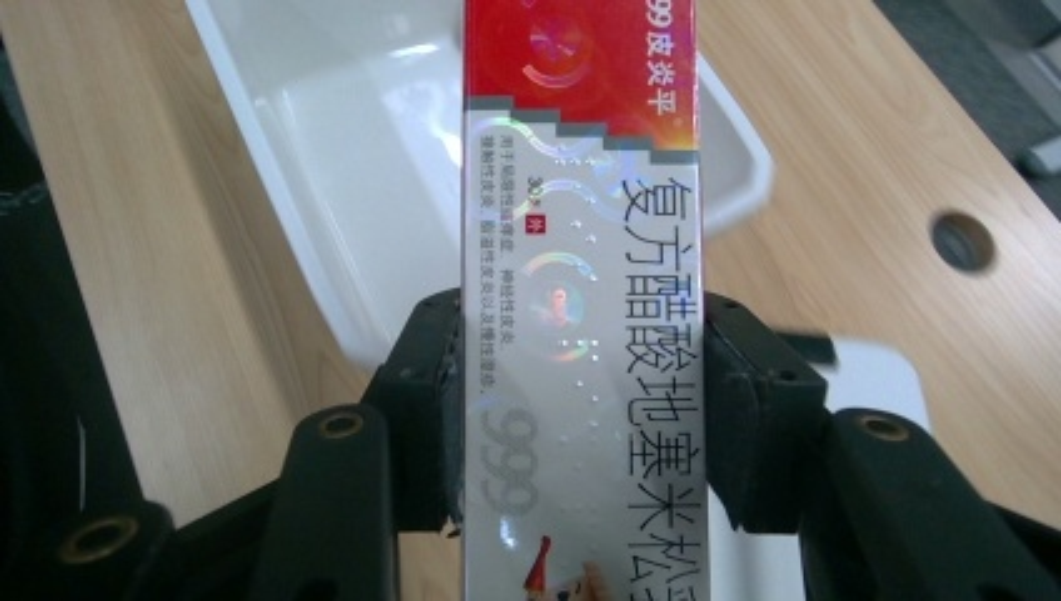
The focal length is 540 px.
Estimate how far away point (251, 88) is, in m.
0.325
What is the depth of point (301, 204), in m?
0.318
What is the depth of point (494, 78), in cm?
8.3
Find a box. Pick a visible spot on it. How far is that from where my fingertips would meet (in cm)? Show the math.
Where the fingertips would meet: at (572, 342), depth ≈ 11.2 cm
Box: at (584, 294), depth ≈ 8.4 cm
Ahead = object depth − fingertip depth = 8.4 − 11.2 = -2.8 cm
Right of the fingertips ≈ 0.0 cm
Down from the fingertips ≈ -0.9 cm
Distance = √(ahead² + right² + down²) = √((-2.8)² + 0.0² + (-0.9)²) = 2.9 cm
